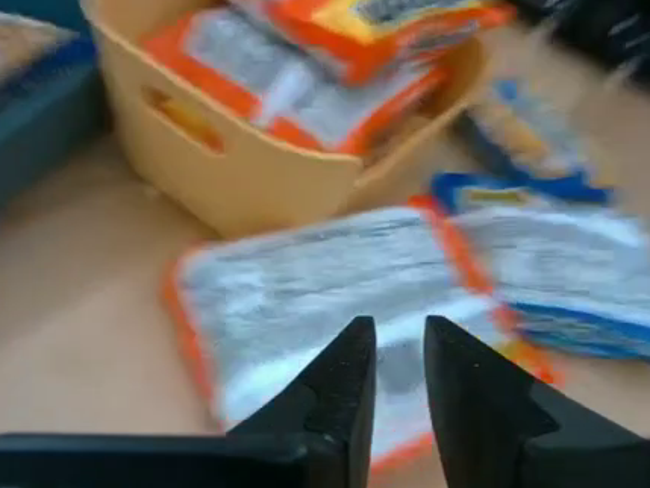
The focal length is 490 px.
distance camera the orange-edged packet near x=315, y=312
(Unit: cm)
The orange-edged packet near x=315, y=312 is at a depth of 19.1 cm.
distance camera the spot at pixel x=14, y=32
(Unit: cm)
The spot at pixel x=14, y=32 is at a depth of 23.7 cm.
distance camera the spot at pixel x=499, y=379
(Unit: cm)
The spot at pixel x=499, y=379 is at a depth of 7.2 cm.
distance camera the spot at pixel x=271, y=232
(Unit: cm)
The spot at pixel x=271, y=232 is at a depth of 20.6 cm.
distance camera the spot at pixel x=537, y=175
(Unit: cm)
The spot at pixel x=537, y=175 is at a depth of 32.2 cm.
